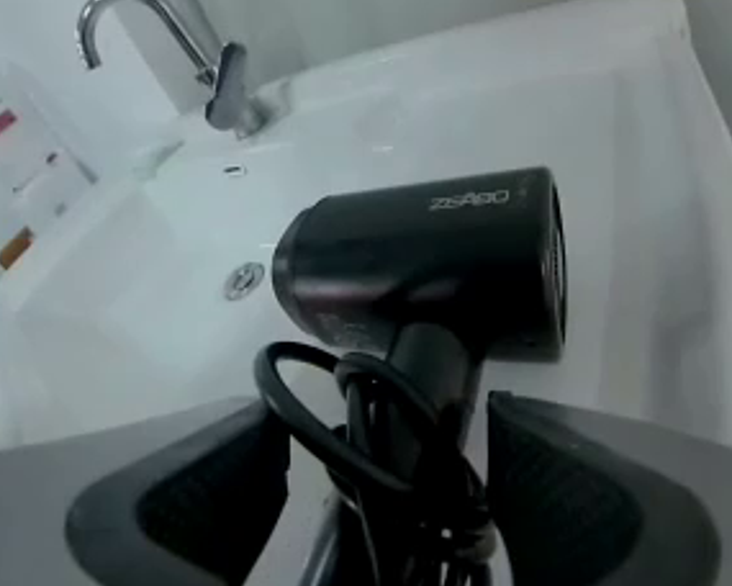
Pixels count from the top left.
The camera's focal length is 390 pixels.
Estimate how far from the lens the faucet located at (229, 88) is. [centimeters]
39.4cm.

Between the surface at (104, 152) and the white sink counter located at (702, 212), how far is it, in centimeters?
133.7cm.

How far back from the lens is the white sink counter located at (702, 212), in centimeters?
13.8cm.

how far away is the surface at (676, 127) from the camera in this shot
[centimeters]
17.0cm.

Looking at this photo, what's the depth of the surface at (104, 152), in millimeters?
1006mm.

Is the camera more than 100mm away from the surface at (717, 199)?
Yes.

